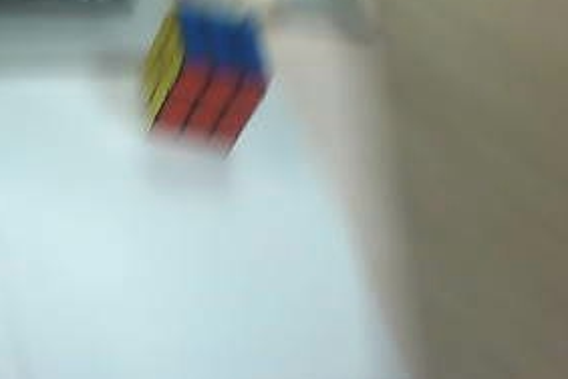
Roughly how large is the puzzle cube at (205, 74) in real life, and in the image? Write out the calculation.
Real size ≈ 7.3 cm
Endpoints: (190, 133), (221, 14)
Size in pixels = sqrt((221 - 190)^2 + (133 - 14)^2) = 123 px
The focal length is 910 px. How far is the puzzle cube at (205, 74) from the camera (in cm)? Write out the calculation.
Depth = focal length * real size / size in pixels = 910 * 7.3 / 123 = 54.0 cm
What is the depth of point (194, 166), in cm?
53.2
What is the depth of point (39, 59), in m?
0.544
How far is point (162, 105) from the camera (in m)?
0.528
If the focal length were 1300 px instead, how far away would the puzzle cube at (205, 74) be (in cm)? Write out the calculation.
Depth = focal length * real size / size in pixels = 1300 * 7.3 / 123 = 77.2 cm
